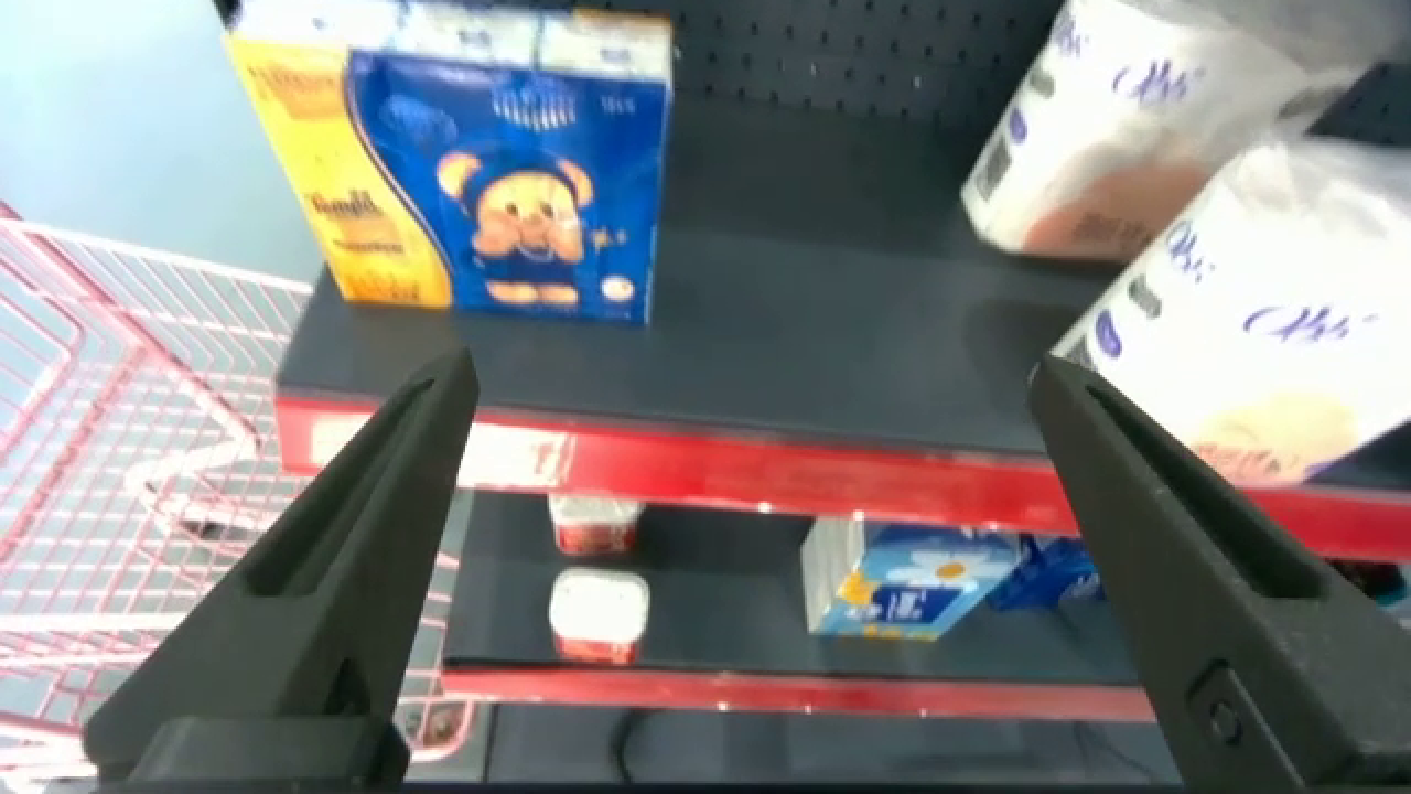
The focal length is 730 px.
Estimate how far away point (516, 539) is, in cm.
74.9
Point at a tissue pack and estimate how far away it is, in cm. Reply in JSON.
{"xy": [464, 120], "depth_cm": 28.8}
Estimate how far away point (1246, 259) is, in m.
0.294
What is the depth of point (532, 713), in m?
1.024
